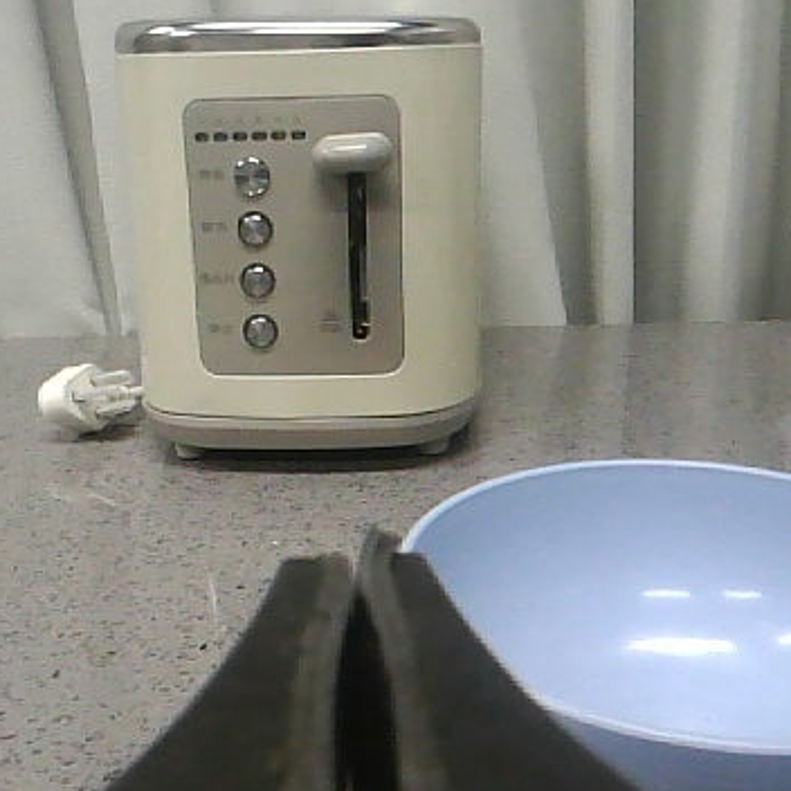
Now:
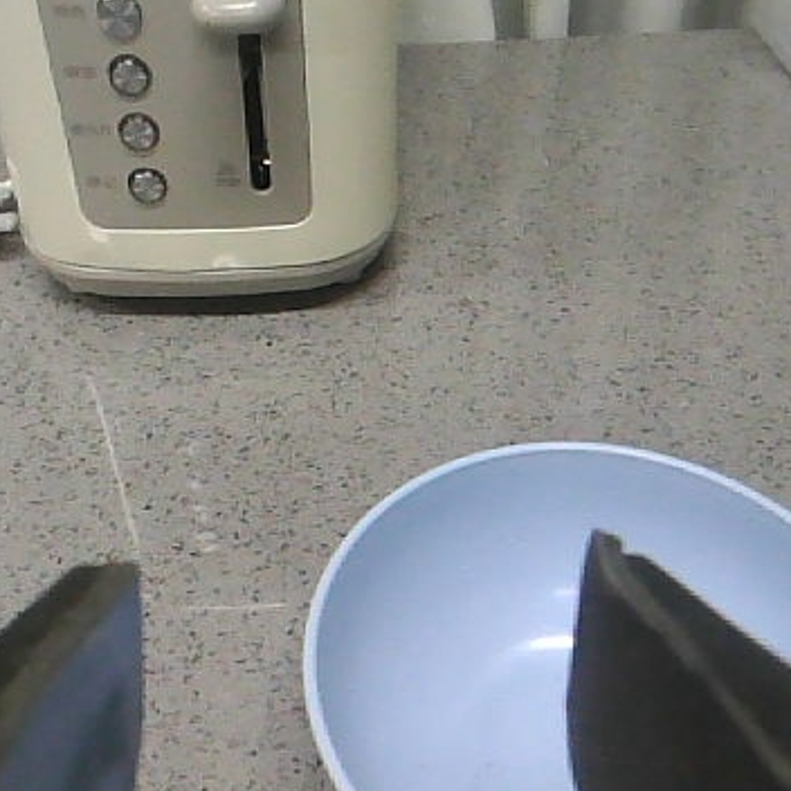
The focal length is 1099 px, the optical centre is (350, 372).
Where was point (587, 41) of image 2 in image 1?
[652, 326]
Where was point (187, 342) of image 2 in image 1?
[283, 488]
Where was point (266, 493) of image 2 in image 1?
hidden
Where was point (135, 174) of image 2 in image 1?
[251, 319]
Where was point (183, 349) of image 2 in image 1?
[279, 492]
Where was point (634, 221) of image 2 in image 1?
[706, 423]
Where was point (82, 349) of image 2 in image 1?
[184, 491]
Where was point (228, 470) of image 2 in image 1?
hidden
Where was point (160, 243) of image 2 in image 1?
[266, 390]
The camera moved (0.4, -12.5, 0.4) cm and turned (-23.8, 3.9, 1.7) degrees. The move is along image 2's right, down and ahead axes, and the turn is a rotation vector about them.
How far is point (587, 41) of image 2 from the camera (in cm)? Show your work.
In image 1: (652, 326)
Lens distortion: small
Corrected for the turn = (652, 326) rotated by (23.8, -3.9, -1.7) degrees = (592, -173)
Disparity in y = -173 - 41 = -214 px
Pixels from centre = -173 - 372 = -545 px
Depth = (focal length × move down - pixels from centre × move ahead) / disparity = (1099 × (-12.5) - (-545) × 0.4) / (-214) = (-13737.5 - (-218)) / (-214) = -13519.5 / (-214) = 63.2 cm
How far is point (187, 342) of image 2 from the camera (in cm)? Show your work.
In image 1: (283, 488)
Lens distortion: small
Corrected for the turn = (283, 488) rotated by (23.8, -3.9, -1.7) degrees = (198, 22)
Disparity in y = 22 - 342 = -320 px
Pixels from centre = 22 - 372 = -350 px
Depth = (focal length × move down - pixels from centre × move ahead) / disparity = (1099 × (-12.5) - (-350) × 0.4) / (-320) = (-13737.5 - (-140)) / (-320) = -13597.5 / (-320) = 42.5 cm
